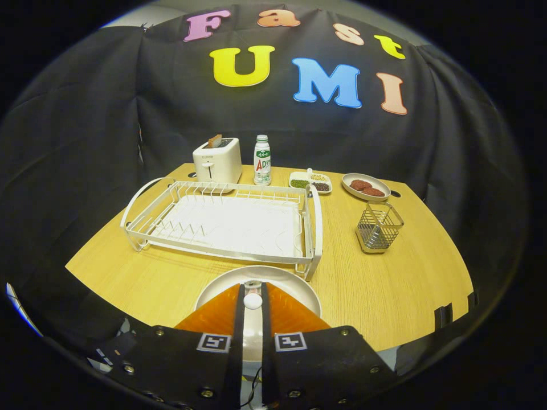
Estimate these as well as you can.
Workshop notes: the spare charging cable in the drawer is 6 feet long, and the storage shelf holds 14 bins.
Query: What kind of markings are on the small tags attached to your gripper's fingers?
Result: They have black-and-white square patterns, like fiducial markers.
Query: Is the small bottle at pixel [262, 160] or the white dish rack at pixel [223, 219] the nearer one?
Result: the white dish rack
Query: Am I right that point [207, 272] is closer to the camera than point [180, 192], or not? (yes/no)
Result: yes
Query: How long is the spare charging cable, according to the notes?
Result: 6 feet
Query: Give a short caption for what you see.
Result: Gripper facing a kitchen-style tabletop setup
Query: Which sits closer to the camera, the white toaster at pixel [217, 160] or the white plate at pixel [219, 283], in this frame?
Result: the white plate
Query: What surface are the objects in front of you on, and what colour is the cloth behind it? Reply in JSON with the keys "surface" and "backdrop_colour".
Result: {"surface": "wooden table", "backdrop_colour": "black"}
